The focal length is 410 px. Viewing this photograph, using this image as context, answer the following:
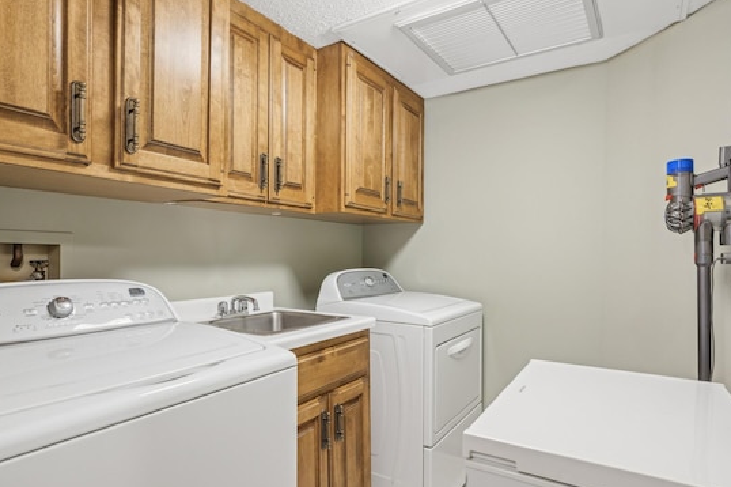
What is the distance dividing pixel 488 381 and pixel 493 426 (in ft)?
5.76

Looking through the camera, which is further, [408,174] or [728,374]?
[408,174]

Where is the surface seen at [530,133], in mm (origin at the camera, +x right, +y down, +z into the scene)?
(961, -634, 2434)

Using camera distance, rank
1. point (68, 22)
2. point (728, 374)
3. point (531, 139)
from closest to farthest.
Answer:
1. point (68, 22)
2. point (728, 374)
3. point (531, 139)

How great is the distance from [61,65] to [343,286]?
1.55m

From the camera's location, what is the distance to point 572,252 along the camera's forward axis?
230 centimetres

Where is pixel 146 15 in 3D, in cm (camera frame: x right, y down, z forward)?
(-66, -68, 127)

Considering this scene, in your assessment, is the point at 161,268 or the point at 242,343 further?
the point at 161,268

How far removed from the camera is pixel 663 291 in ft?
6.38

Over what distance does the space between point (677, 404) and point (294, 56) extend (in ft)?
6.41

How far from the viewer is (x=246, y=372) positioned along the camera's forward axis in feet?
3.37

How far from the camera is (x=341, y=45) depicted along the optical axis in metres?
2.07

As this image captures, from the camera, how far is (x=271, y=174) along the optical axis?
1.85 meters

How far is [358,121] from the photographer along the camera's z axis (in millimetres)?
2144

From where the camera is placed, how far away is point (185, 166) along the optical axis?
4.50 ft

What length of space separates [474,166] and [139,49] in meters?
1.92

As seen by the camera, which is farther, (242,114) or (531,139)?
(531,139)

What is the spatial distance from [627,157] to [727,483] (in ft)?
5.94

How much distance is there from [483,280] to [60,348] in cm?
214

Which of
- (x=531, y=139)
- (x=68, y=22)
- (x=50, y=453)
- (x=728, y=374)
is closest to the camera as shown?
(x=50, y=453)

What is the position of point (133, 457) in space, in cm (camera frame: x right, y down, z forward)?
(-45, 42, 79)

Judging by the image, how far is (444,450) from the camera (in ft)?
6.65

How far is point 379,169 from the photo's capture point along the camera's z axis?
2333mm
